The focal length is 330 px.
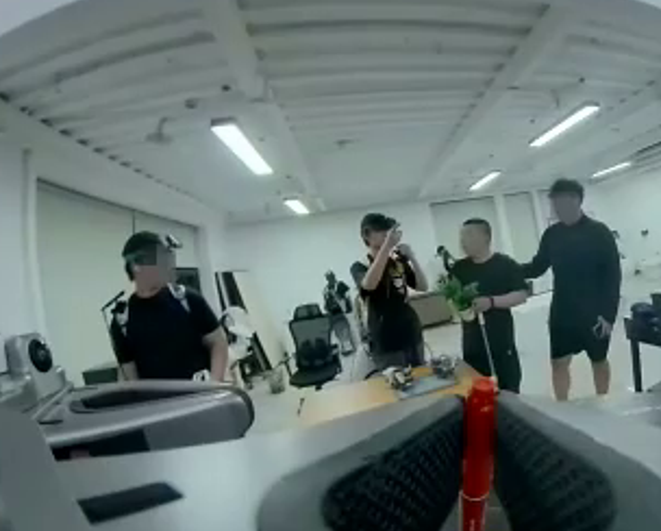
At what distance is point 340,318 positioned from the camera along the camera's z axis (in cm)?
593.4

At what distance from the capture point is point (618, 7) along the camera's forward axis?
998 mm

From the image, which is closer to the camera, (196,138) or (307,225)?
(196,138)

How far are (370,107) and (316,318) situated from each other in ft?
8.01

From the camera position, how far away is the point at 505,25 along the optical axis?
1644 mm

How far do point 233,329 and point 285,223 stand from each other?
203.7 cm

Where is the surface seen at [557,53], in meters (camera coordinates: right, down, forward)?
(1.638, -1.718, 1.837)

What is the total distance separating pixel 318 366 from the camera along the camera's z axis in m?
4.00

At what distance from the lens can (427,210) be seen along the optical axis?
559.5 cm

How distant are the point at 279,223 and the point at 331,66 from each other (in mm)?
4151

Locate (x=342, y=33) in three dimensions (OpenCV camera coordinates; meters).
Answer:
(-0.035, -1.453, 1.890)

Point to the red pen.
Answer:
(475, 482)

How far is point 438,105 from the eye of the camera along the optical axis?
2.88 meters

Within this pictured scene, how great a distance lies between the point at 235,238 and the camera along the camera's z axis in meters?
6.42

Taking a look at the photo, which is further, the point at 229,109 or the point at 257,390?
the point at 257,390

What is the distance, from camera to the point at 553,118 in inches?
121.94

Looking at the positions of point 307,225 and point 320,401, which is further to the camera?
point 307,225

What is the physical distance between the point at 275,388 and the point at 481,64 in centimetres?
469.4
